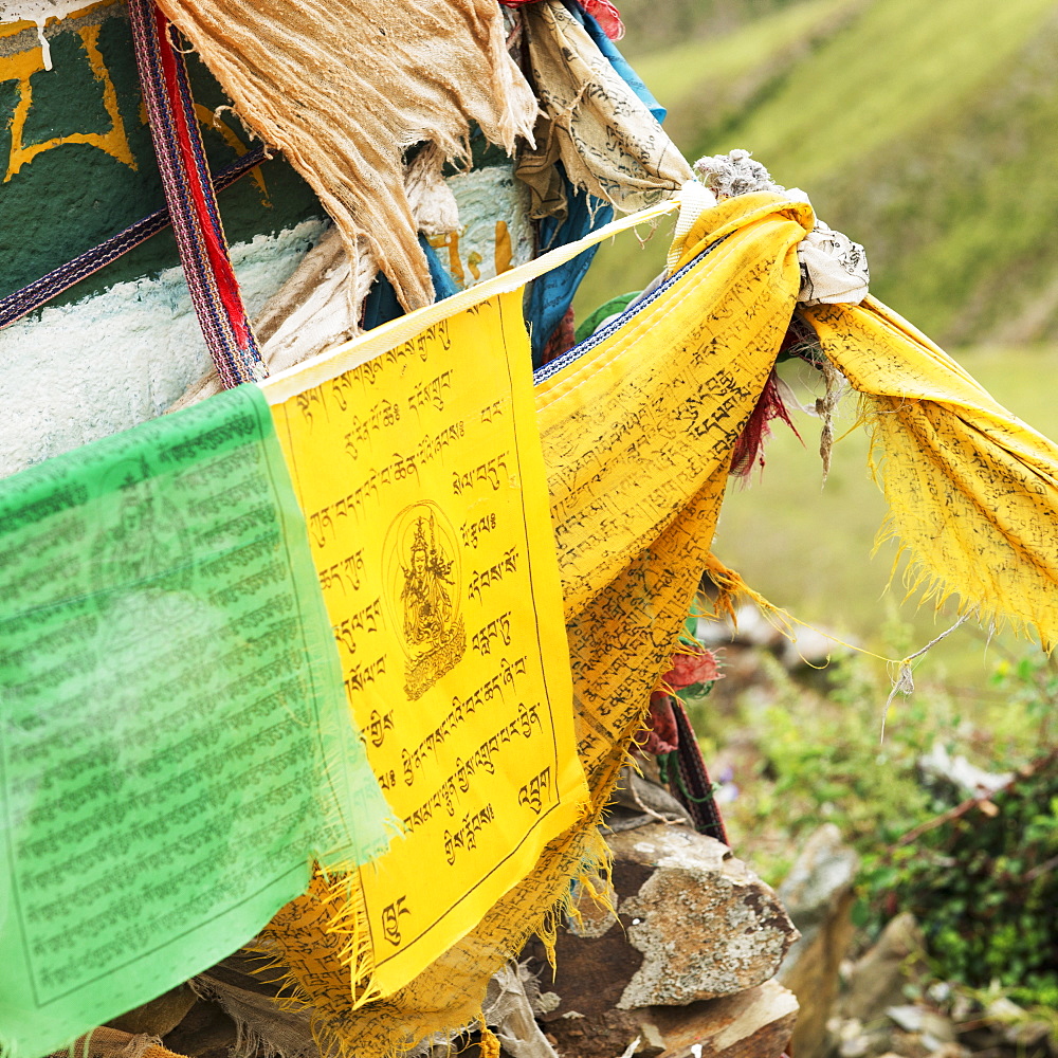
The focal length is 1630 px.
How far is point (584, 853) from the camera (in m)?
0.913
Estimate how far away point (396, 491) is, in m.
0.742
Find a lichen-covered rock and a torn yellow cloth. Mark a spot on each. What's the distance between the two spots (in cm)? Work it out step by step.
Lichen-covered rock: at (670, 929), depth ≈ 103.1 cm
Torn yellow cloth: at (437, 621), depth ≈ 77.1 cm
Difference in the image plane ≈ 24.8 cm
Depth difference = 103.1 − 77.1 = 26.0 cm
Straight-line distance = √(difference in the image plane² + depth difference²) = √(24.8² + 26.0²) = 35.9 cm
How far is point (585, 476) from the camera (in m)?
0.845
